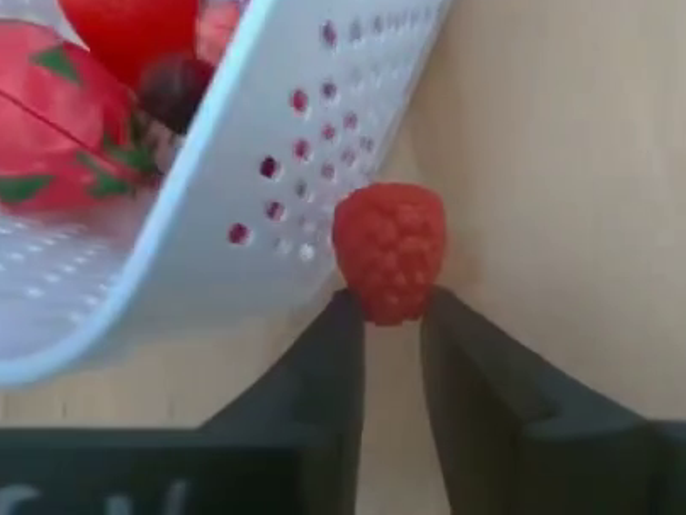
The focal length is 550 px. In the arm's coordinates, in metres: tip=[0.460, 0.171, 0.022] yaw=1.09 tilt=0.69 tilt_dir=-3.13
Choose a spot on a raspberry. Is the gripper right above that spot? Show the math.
Raspberry: at (389, 250)
Going straight down, the gripper lands at: (396, 306)
Offset right in the picture ≈ 0.003 m
Offset up in the picture ≈ 0.008 m
Picture right, in the arm's axes = (cos(yaw), sin(yaw)) = (cos(1.09), sin(1.09)) = (0.462, 0.887)
Picture up, in the arm's axes = (-sin(yaw), cos(yaw)) = (-0.887, 0.462)
Move = offset right × picture right + offset up × picture up = 0.003 × (0.462, 0.887) + 0.008 × (-0.887, 0.462) = (-0.006, 0.006) m
Goal = tip + move = (0.460, 0.171) + (-0.006, 0.006) = (0.454, 0.177) m
Length of the move = √((-0.006)² + 0.006²) = 0.008 m
Lined up (within 0.02 m)? 0.008 < 0.02, so yes
